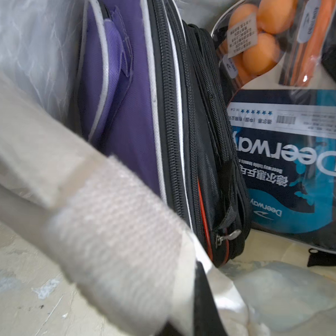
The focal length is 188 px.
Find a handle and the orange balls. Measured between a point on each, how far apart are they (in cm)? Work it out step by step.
Handle: pixel (111, 220), depth ~ 5.7 cm
Orange balls: pixel (262, 52), depth ~ 19.8 cm
Gap across the image ~ 16.0 cm
Depth gap = 19.8 - 5.7 = 14.1 cm
Straight-line distance = sqrt(gap across the image**2 + depth gap**2) = sqrt(16.0**2 + 14.1**2) = 21.3 cm
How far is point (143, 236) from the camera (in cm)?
6.3
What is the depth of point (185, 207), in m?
0.14
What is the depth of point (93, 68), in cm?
14.0
